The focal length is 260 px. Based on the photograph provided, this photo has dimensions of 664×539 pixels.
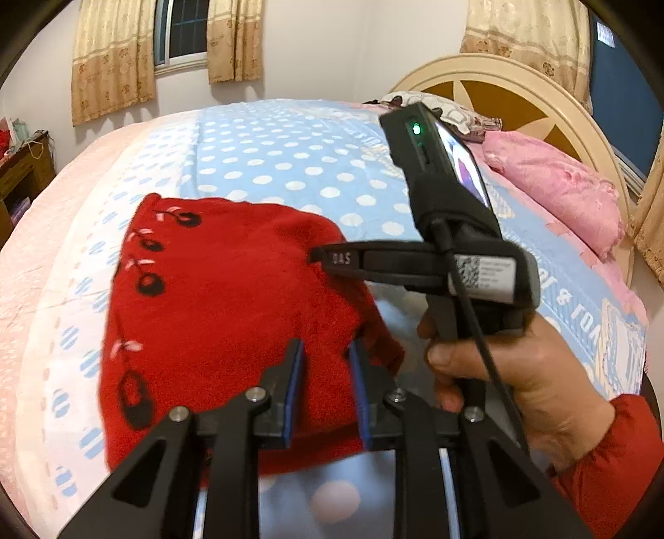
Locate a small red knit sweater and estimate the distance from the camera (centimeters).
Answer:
(216, 315), 12.9 centimeters

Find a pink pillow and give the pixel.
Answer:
(552, 187)

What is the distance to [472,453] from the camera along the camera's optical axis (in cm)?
4.8

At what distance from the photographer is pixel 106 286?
208 millimetres

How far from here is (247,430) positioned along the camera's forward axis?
6.1 centimetres

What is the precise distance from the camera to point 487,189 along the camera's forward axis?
50.1 centimetres

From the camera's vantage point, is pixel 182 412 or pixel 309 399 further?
pixel 309 399

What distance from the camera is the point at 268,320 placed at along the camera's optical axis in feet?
0.430

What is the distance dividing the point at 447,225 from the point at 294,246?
12.2 cm

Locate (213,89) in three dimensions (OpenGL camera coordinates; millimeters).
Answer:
(-892, 1561, -1454)

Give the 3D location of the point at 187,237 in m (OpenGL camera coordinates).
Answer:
(-0.120, 0.039, -0.197)

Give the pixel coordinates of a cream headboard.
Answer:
(519, 87)

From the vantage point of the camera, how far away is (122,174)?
389mm

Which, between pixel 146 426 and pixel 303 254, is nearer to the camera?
pixel 146 426

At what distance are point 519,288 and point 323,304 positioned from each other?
10.2 cm

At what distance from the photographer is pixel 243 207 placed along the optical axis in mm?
242

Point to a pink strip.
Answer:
(37,257)

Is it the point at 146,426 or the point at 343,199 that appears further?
the point at 343,199

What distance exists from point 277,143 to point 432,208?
20.65 inches

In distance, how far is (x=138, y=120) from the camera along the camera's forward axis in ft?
4.301

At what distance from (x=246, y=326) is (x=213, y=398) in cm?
4.2
